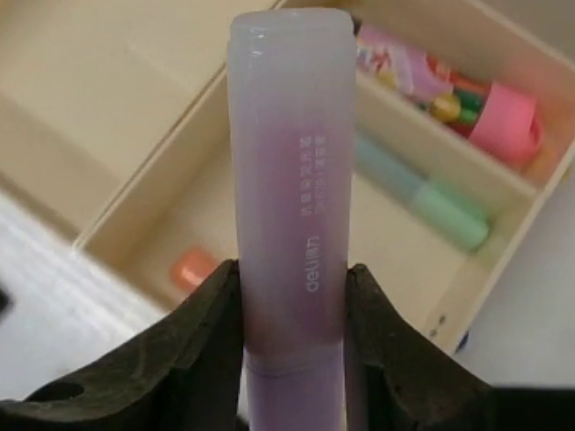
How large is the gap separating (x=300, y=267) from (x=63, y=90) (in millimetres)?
299

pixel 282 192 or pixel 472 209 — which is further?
pixel 472 209

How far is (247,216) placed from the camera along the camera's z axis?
0.407 feet

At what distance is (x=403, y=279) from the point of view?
1.177 ft

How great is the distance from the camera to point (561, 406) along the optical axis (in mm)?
33

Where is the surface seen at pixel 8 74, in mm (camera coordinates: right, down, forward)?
(-166, -84, 382)

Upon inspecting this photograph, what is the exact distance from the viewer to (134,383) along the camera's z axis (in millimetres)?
81

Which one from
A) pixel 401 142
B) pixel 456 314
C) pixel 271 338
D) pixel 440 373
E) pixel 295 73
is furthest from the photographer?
pixel 401 142

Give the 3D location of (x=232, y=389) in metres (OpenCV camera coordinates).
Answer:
(-0.010, 0.033, 0.120)

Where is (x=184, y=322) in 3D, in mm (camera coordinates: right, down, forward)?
(-17, 18, 105)

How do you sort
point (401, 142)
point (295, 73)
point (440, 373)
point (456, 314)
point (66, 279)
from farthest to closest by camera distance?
point (66, 279), point (401, 142), point (456, 314), point (295, 73), point (440, 373)

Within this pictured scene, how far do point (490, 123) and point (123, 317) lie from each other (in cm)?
22.9

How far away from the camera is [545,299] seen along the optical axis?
1.189 feet

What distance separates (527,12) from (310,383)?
0.29 meters

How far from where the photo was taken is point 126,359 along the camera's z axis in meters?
0.09

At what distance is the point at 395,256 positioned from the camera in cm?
36.1

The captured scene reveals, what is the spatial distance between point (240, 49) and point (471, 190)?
250 millimetres

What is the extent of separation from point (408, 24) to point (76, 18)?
203 millimetres

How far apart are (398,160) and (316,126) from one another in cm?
24.7

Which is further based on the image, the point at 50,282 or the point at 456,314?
the point at 50,282

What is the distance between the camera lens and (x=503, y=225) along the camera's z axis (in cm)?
32.5

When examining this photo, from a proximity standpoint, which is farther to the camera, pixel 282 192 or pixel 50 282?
pixel 50 282

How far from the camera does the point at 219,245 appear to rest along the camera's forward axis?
361 mm
